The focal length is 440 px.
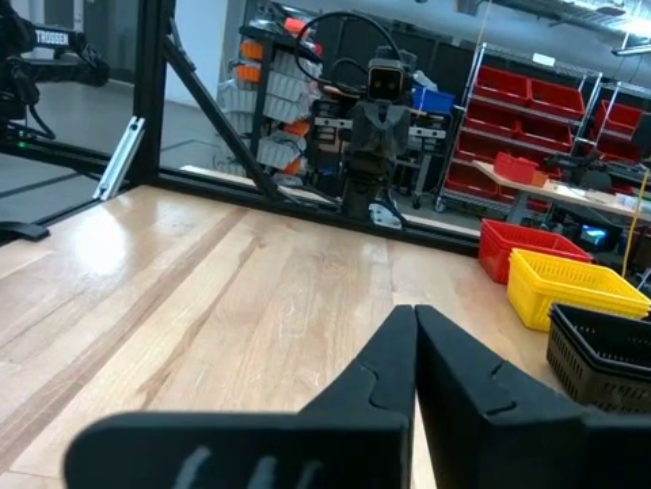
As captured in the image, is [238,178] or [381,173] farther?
[238,178]

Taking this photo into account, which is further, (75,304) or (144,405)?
(75,304)

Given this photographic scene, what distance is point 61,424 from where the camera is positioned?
0.929ft

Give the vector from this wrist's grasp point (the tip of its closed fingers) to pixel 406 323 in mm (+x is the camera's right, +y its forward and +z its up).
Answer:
(-5, -17, 2)

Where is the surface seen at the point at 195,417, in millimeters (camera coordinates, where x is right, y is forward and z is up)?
(-10, 36, -14)

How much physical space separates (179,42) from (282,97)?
2.221m

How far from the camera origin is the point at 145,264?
1.625ft

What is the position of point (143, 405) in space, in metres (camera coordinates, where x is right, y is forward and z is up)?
(-0.122, 0.308, -0.109)

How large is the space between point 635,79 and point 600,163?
2091 millimetres

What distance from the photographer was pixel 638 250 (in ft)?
10.386

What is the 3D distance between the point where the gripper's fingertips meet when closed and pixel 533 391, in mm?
48

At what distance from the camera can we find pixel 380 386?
0.064m

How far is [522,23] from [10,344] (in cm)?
512.9

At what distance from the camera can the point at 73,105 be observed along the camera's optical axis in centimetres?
396.7

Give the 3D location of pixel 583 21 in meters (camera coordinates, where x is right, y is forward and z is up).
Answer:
(2.619, 4.179, 2.269)

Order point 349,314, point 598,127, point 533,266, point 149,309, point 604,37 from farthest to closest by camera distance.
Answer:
point 604,37, point 598,127, point 533,266, point 349,314, point 149,309

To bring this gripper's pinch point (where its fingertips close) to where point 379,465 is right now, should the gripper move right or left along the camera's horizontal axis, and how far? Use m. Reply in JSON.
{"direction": "left", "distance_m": 0.017}

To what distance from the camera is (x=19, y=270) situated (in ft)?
1.437

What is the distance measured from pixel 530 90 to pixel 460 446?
451.5 centimetres

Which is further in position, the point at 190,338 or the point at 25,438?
the point at 190,338

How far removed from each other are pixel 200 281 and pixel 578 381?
0.386 m

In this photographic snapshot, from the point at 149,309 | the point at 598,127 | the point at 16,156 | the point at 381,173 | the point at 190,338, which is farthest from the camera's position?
the point at 598,127

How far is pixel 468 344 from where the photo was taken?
0.079 m

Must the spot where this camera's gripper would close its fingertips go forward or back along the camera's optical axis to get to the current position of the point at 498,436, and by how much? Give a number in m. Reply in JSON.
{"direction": "back", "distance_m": 0.056}

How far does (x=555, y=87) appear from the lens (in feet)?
12.757

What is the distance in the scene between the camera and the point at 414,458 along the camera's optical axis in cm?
30.2

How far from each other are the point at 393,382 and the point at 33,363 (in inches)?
13.58
